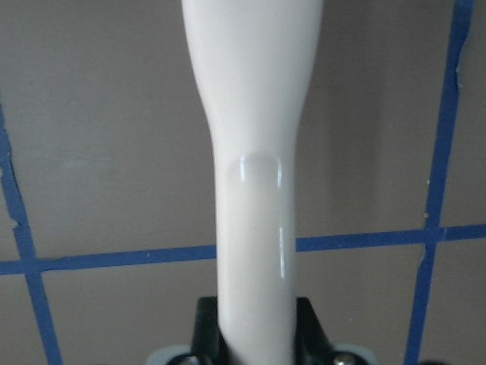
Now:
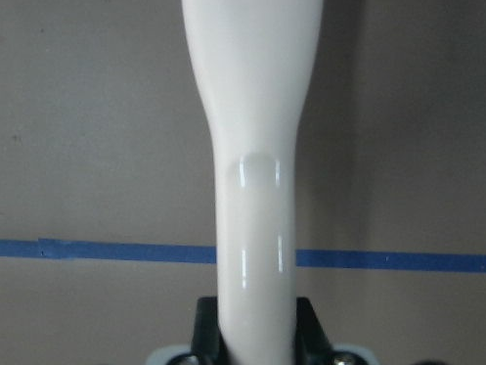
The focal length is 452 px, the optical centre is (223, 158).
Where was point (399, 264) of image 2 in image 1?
[158, 258]
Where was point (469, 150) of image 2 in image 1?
[186, 165]
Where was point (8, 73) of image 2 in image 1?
out of view
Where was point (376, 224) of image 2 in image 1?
[131, 229]
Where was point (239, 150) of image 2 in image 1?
moved
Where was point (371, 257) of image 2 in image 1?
[134, 255]
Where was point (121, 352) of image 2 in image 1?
out of view
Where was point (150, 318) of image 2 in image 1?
out of view
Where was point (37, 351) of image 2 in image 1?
out of view
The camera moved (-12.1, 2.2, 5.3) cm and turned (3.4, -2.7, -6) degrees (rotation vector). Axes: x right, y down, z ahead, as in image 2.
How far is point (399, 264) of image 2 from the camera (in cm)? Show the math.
Match in image 1: (158, 258)
Lens distortion: small
Corrected for the turn = (158, 258) rotated by (-3.4, 2.7, 6) degrees = (167, 279)
Disparity in x = 167 - 399 = -232 px
Pixels from centre = 167 - 223 = -56 px
Depth = (focal length * move right - pixels from centre * move ahead) / disparity = (452 * (-12.1) - (-56) * 5.3) / (-232) = (-5469.2 - (-296.8)) / (-232) = -5172.4 / (-232) = 22.3 cm
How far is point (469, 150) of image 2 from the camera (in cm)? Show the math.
Match in image 1: (186, 165)
Lens distortion: small
Corrected for the turn = (186, 165) rotated by (-3.4, 2.7, 6) degrees = (205, 189)
Disparity in x = 205 - 469 = -264 px
Pixels from centre = 205 - 223 = -18 px
Depth = (focal length * move right - pixels from centre * move ahead) / disparity = (452 * (-12.1) - (-18) * 5.3) / (-264) = (-5469.2 - (-95.4)) / (-264) = -5373.8 / (-264) = 20.4 cm
